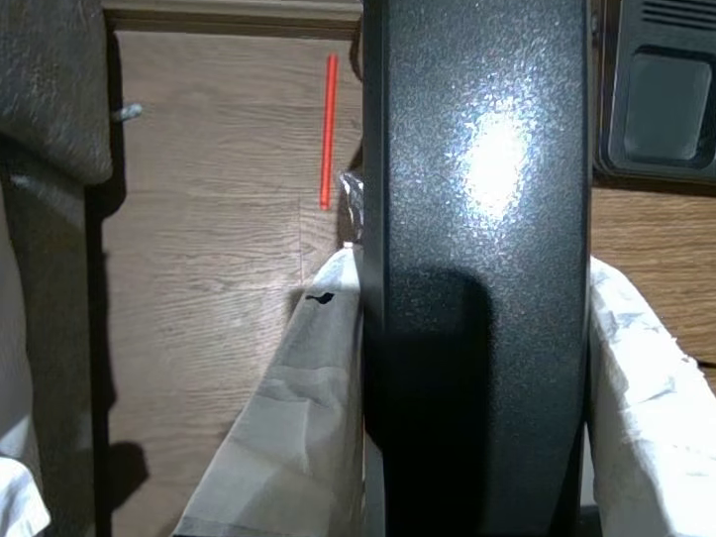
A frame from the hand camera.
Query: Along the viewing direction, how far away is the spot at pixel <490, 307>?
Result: 8.6cm
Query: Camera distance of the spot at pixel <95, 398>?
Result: 88.0cm
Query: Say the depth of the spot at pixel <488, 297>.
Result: 8.7cm
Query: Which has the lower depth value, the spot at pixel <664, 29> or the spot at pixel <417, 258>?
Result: the spot at pixel <417, 258>
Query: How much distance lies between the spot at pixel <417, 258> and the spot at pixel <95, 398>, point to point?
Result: 88.8cm
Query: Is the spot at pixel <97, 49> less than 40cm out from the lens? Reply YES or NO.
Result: NO
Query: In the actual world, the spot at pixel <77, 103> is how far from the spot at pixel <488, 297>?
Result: 67.7cm
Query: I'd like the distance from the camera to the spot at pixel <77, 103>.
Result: 67.2cm
